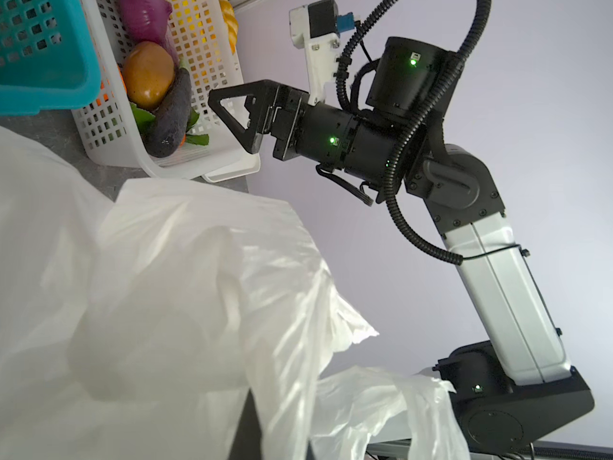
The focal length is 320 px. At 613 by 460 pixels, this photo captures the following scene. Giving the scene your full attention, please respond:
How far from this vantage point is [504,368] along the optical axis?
0.38 meters

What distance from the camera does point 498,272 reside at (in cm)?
33.5

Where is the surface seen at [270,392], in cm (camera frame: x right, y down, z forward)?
(-1.0, 3.9, 8.4)

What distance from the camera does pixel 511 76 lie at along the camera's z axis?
65.1cm

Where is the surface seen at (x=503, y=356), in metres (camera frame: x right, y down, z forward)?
(0.198, 0.120, 0.367)

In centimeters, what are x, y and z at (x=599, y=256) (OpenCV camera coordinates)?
(53.5, 4.3, 68.1)

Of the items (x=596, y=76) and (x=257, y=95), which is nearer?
(x=257, y=95)

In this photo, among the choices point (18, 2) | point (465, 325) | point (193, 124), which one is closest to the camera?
point (18, 2)

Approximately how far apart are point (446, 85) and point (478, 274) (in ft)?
0.55

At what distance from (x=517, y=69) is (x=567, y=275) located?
1.245ft

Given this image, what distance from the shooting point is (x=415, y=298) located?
0.77 meters

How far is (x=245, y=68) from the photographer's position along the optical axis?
74.6 centimetres

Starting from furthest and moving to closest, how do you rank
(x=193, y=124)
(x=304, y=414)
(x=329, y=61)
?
(x=193, y=124), (x=329, y=61), (x=304, y=414)

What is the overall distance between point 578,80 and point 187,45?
680 mm

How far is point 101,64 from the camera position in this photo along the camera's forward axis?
248 millimetres

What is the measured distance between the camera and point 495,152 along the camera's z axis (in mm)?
682

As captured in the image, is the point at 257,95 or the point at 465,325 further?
the point at 465,325

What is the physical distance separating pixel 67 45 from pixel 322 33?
22.3 centimetres

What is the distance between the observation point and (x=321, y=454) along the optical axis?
214 millimetres

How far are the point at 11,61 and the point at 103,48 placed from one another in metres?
0.07

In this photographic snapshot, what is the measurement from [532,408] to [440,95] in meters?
0.31

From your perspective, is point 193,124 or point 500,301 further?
point 193,124

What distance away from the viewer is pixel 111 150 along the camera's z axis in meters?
0.30
